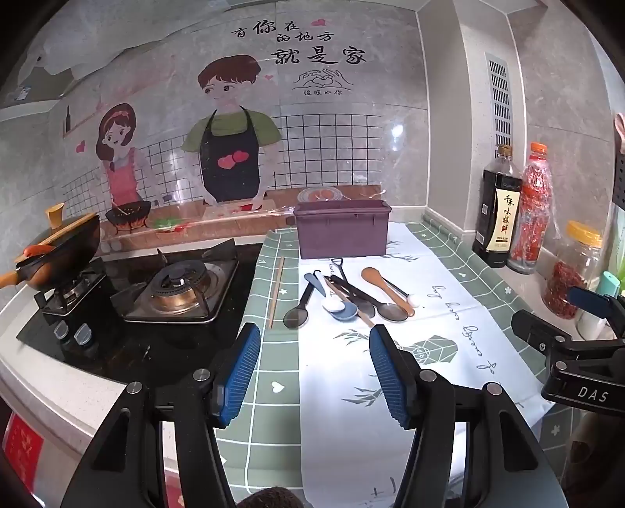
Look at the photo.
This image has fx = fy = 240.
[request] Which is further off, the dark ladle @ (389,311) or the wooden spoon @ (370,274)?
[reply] The wooden spoon.
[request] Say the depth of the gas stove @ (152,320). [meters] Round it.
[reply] About 0.33 m.
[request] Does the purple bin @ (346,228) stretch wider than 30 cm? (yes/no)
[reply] No.
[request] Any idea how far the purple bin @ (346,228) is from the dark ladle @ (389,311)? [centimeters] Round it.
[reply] About 20 cm.
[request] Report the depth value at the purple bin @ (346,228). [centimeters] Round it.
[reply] About 47 cm.
